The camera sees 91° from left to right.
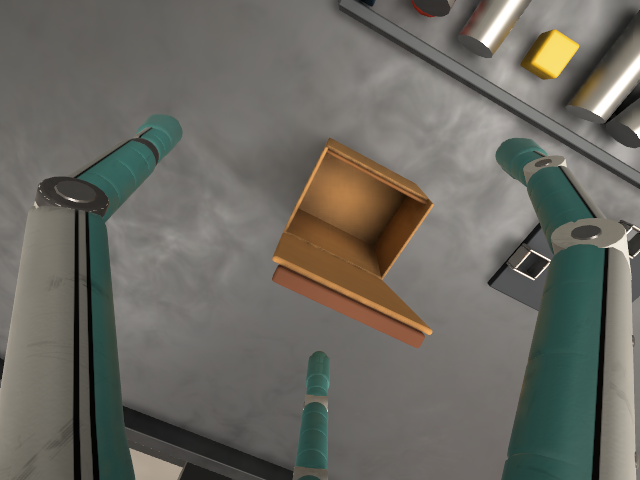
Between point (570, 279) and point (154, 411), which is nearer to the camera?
point (570, 279)

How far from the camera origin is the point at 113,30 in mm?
315

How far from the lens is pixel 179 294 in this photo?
1.433ft

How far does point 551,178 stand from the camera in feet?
0.34

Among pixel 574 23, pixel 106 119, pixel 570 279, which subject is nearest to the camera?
pixel 570 279

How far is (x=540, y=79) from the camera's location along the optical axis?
306 millimetres

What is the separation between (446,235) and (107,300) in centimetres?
36.7

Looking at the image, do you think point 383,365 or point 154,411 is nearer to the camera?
point 383,365

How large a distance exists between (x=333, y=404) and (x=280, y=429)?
0.362 ft

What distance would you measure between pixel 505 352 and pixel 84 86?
607 millimetres

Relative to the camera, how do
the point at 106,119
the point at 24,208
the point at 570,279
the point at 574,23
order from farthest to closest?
the point at 24,208 → the point at 106,119 → the point at 574,23 → the point at 570,279

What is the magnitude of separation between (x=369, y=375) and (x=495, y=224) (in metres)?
0.28

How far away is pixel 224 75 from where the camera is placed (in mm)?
324

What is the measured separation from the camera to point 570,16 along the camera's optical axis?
28.5 cm

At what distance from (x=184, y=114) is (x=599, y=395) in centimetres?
38.3

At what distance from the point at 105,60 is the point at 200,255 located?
231 mm

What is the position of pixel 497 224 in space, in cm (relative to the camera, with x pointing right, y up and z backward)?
(20.5, 1.8, -36.6)

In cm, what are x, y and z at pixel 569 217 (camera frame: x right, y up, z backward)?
(6.7, 0.6, -8.5)

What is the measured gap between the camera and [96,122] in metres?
0.35

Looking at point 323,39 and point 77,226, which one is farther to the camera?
point 323,39

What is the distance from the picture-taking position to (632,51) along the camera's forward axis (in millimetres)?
266

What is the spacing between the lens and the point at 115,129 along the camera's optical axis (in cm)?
35.3

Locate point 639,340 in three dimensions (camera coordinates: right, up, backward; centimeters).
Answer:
(41.8, -13.2, -41.5)
